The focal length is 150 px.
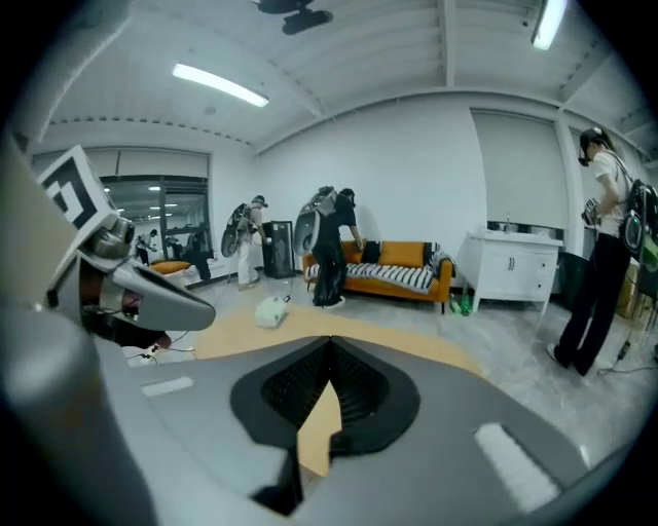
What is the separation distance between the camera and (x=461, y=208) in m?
1.48

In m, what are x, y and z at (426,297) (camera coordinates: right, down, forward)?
(0.885, 0.340, 1.289)

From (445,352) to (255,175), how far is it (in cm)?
407.1

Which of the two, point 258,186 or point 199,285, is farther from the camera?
point 258,186

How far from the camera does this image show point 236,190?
2794 millimetres

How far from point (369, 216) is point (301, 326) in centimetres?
187.8

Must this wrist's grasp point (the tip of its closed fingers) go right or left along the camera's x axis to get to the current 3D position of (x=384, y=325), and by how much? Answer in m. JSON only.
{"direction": "right", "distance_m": 0.479}

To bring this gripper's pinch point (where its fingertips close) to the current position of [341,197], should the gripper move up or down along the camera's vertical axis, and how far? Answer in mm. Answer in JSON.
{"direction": "up", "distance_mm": 734}

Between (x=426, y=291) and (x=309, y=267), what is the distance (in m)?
1.37

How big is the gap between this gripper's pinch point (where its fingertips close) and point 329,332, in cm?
48.7

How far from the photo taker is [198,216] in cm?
233.5

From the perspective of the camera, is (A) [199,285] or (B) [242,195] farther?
(B) [242,195]

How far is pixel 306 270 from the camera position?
2.01 metres

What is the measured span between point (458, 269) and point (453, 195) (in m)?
0.91

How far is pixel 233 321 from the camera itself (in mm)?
609

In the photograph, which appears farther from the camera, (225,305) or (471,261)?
(225,305)

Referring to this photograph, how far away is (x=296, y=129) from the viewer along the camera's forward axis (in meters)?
2.27

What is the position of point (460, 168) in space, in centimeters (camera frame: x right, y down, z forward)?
(155.1, -110.4, 137.5)

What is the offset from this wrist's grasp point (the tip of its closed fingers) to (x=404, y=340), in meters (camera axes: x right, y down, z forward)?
(0.256, 0.217, 0.355)

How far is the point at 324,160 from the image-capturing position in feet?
7.46

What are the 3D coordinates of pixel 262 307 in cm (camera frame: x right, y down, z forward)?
(-27.9, 19.3, 59.3)

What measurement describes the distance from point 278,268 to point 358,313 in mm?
1839

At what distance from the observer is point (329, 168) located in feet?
7.43

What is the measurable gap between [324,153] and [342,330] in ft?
8.65

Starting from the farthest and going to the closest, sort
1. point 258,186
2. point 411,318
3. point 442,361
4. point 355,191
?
point 258,186
point 355,191
point 411,318
point 442,361

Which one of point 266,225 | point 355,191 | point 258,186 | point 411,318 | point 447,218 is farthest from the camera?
point 258,186

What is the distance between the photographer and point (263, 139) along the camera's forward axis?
268.7 cm
